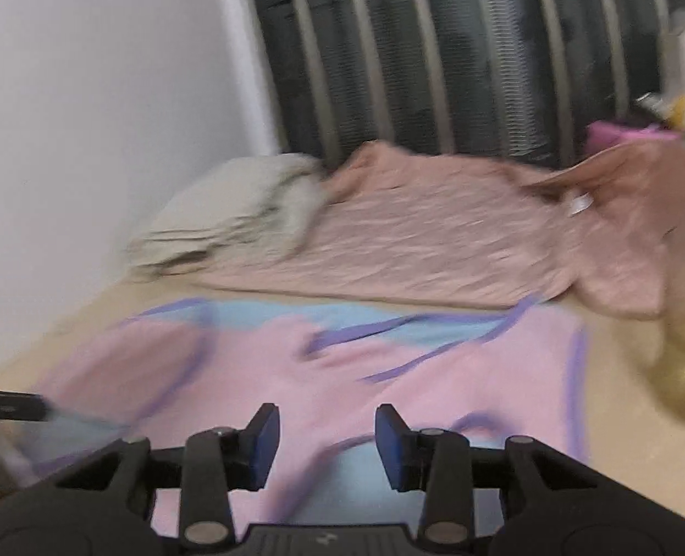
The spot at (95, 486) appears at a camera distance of 65 mm.
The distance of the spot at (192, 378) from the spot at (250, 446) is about 271 mm.
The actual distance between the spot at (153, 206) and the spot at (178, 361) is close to 518 mm.
